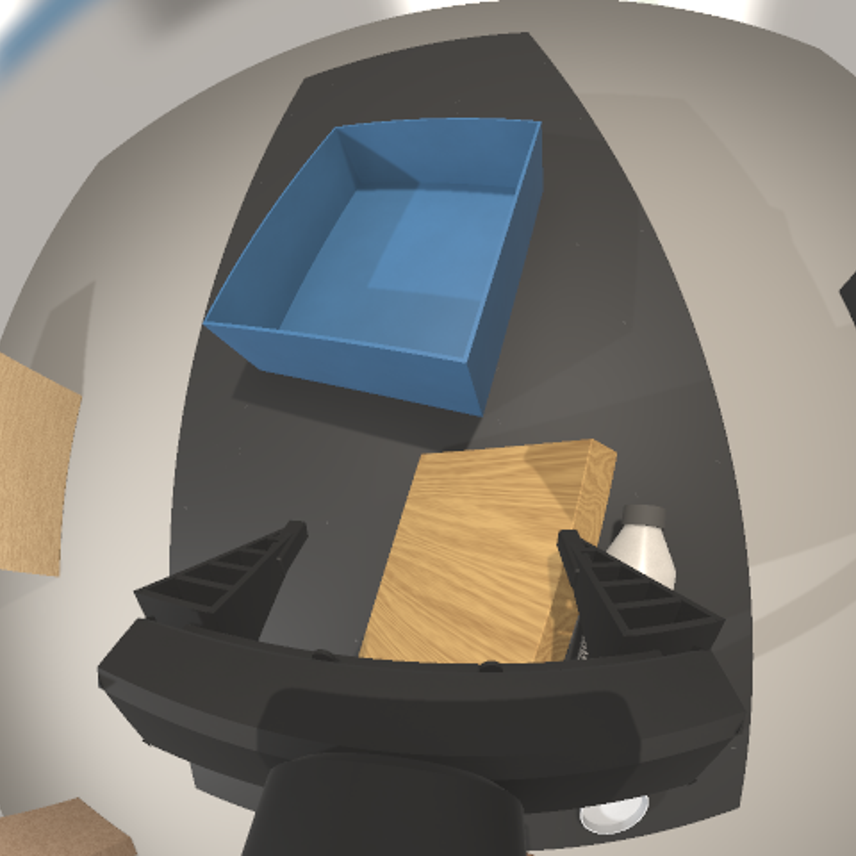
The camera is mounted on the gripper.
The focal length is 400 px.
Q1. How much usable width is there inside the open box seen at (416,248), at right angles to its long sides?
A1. ~22.2 cm

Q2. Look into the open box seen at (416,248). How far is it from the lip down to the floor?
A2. ~8.9 cm

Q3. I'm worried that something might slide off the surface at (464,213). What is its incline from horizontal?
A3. ~0°

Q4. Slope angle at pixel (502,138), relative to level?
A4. ~90°

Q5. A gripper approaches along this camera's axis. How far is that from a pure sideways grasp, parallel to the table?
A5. ~67°

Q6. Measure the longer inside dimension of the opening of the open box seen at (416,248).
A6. ~26.5 cm

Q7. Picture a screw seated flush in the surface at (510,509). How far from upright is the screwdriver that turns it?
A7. ~50°

